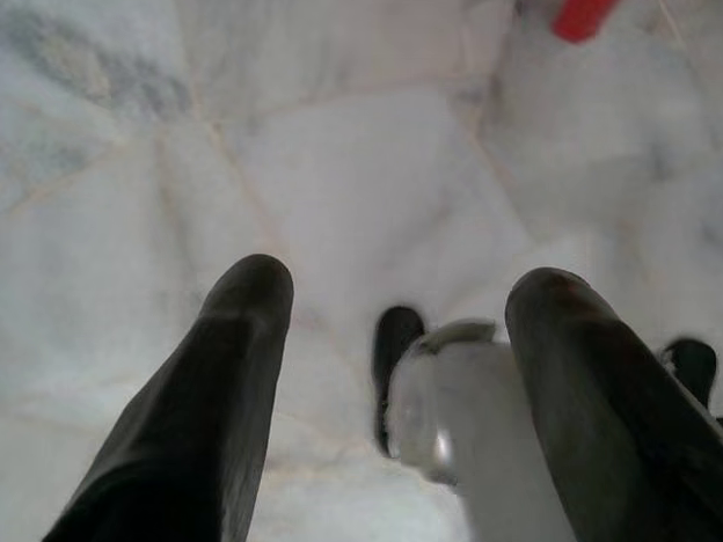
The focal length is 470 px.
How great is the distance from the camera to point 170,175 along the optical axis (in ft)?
2.06

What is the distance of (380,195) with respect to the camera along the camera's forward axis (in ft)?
2.06

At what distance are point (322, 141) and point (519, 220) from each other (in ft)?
0.93

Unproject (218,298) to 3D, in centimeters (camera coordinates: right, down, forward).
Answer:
(-2.6, 0.5, 8.5)

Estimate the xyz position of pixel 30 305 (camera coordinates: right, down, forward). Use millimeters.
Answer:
(-442, 46, 632)

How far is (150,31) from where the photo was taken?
0.63 meters

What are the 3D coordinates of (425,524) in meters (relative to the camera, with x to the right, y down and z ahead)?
(0.087, 0.340, 0.630)

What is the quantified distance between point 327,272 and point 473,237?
7.89 inches

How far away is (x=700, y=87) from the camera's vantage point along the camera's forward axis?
25.08 inches

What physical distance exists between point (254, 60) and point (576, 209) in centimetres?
47.6

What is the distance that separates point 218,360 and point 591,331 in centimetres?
5.7

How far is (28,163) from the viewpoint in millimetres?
629

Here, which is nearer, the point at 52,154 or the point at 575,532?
the point at 575,532

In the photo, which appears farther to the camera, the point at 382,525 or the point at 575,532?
the point at 382,525

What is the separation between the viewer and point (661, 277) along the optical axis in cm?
63.4

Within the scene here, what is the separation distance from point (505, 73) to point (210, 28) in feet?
1.31

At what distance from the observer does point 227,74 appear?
0.63 metres

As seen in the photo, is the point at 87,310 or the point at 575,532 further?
the point at 87,310

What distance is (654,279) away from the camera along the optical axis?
0.63 meters

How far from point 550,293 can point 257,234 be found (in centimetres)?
56.8

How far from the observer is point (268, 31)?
627 millimetres
